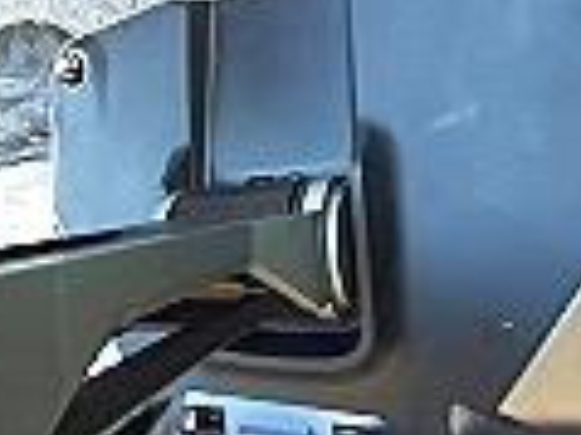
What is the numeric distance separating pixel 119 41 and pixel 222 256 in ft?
1.396

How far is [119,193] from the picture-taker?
540 millimetres

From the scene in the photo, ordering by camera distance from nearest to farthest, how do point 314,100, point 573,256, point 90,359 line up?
point 90,359, point 573,256, point 314,100

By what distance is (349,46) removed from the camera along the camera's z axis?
451 millimetres

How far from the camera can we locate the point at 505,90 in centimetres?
38.3

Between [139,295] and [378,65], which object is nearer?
[139,295]

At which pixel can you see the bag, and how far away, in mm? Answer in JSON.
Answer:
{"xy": [17, 95], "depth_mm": 796}

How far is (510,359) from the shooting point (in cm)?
37.7

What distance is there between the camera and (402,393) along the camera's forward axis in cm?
40.2

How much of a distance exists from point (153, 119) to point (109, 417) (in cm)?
41.2

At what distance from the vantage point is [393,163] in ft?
1.331

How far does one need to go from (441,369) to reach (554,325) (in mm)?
94

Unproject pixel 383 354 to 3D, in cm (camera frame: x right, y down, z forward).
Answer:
(8.2, 12.3, 40.4)

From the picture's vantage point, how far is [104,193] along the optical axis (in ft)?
1.801

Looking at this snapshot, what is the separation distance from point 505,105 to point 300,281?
230mm

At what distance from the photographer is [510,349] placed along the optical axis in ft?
1.234

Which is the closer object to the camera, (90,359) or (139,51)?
(90,359)

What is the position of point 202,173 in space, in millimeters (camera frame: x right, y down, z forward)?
(-103, -52, 512)
